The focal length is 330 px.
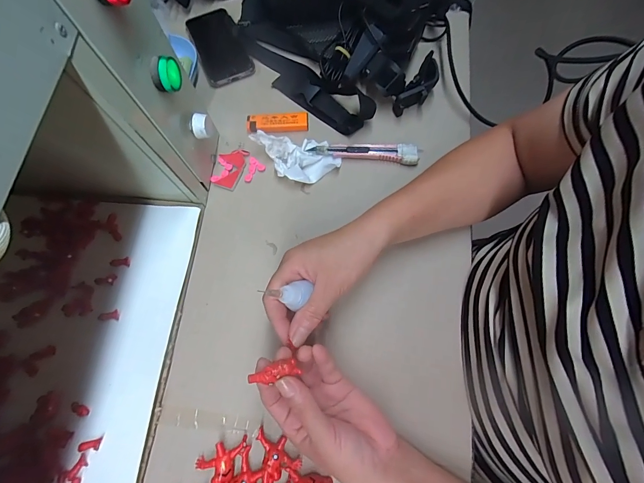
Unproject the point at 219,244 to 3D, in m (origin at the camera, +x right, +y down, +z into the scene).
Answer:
(-0.120, 0.004, 0.381)

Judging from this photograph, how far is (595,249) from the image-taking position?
21.7 cm

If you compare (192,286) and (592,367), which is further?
(192,286)

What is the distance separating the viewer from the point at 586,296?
21.3cm

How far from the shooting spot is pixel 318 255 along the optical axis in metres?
0.289

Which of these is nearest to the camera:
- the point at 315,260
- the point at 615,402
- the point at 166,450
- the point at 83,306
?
the point at 615,402

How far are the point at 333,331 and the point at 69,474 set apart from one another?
10.93 inches

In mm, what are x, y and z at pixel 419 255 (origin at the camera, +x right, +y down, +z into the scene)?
(110, 16, 368)

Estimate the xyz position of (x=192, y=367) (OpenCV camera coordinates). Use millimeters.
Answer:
(-136, 132, 341)

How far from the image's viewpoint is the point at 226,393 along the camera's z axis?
0.335 m

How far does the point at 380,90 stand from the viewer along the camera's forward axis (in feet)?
1.343

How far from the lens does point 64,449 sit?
12.14 inches

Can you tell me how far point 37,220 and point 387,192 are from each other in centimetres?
42.2

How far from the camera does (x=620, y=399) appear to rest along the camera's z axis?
0.618ft

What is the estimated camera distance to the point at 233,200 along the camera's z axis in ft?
1.329

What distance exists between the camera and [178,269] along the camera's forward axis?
36.2 centimetres

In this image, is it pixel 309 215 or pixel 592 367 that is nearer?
pixel 592 367

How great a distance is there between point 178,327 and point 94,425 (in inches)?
4.44

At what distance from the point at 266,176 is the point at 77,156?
0.191 meters

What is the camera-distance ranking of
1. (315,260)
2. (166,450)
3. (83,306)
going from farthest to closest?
(83,306) > (166,450) > (315,260)

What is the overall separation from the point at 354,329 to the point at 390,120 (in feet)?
0.895

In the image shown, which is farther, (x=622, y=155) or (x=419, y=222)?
(x=419, y=222)

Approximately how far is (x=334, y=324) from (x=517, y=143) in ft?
0.860
